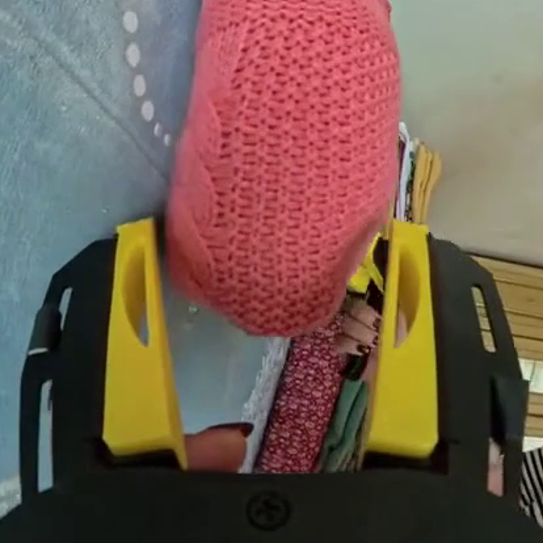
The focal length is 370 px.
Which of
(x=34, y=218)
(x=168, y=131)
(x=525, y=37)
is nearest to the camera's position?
(x=34, y=218)

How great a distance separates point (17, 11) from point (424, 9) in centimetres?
85.2

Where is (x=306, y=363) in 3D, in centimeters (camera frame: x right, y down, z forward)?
(8.3, 22.1, 86.8)

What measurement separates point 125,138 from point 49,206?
5.9 centimetres

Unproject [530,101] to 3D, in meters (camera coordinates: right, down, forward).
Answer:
(0.727, -0.452, 0.804)

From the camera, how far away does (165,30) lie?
0.591ft

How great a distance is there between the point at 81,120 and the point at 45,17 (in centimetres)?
5.0

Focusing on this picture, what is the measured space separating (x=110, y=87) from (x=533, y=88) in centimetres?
105.8

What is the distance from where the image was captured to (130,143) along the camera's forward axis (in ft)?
0.605

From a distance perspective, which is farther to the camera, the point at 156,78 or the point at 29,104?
the point at 156,78

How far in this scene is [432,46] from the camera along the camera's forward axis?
744 millimetres

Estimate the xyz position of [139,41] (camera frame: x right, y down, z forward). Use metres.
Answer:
(-0.071, -0.121, 0.164)

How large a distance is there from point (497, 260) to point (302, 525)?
231.6cm

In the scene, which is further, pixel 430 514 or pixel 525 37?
pixel 525 37

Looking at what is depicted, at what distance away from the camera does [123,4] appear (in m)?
0.143

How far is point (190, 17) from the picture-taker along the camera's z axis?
0.198 meters

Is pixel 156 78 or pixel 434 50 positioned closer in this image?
pixel 156 78

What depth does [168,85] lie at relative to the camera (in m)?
0.201

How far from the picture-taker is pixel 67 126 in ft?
0.460

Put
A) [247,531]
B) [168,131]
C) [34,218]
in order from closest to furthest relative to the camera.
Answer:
[247,531], [34,218], [168,131]

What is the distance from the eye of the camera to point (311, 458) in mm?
783

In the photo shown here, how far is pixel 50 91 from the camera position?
0.125 meters
